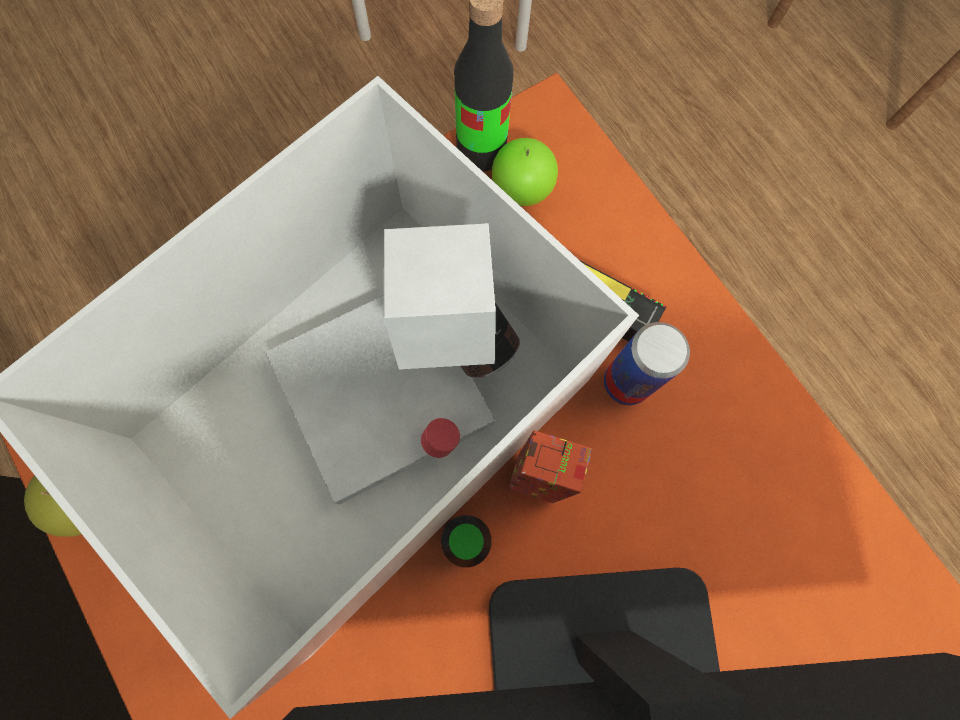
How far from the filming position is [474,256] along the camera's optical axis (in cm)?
50.0

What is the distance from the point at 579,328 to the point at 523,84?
3.755ft

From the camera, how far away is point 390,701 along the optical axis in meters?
0.539

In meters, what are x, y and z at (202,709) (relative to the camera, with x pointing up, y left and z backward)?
(-0.335, 0.266, -0.622)

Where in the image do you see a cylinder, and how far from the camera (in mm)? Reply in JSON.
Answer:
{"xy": [440, 438], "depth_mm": 636}

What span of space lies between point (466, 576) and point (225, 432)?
29.5 cm

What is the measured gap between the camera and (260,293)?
0.663 m

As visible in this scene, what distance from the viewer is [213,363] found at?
0.698m

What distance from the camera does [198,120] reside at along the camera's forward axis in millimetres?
1516

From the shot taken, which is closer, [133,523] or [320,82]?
[133,523]

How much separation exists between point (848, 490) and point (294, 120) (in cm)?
136.5

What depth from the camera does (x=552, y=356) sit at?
2.351 ft

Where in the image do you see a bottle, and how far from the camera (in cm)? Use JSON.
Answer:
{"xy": [466, 541], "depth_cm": 56.3}

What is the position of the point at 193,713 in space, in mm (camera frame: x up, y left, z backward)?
(-338, 274, -621)

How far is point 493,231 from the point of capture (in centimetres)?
59.2

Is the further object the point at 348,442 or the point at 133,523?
the point at 348,442

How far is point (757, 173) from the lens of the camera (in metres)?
1.504

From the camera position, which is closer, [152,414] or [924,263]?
[152,414]

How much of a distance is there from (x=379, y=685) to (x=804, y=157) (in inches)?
57.64
